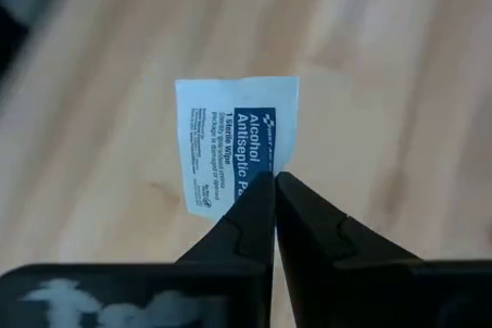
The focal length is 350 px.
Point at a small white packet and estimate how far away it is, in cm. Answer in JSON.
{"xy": [236, 112], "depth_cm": 11.1}
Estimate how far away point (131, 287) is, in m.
0.035
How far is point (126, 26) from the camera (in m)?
0.352
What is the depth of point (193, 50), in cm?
32.6
